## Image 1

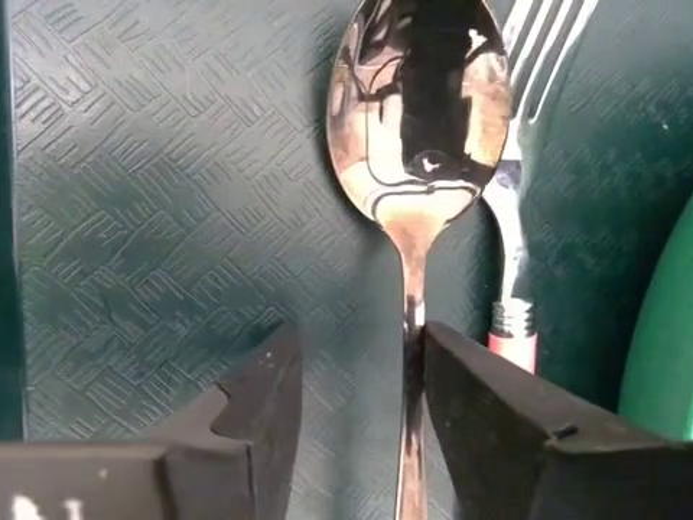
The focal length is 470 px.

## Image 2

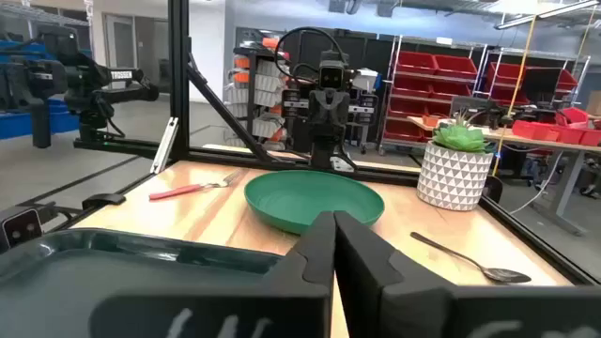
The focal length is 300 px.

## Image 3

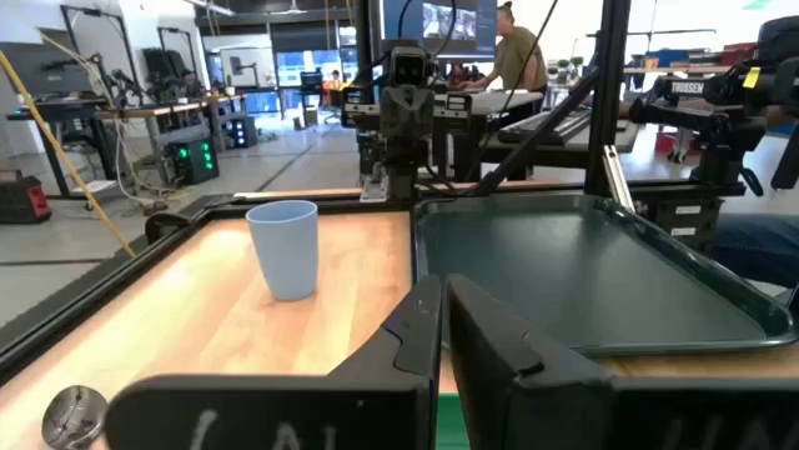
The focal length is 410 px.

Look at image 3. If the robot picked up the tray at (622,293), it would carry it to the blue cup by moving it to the left in the frame.
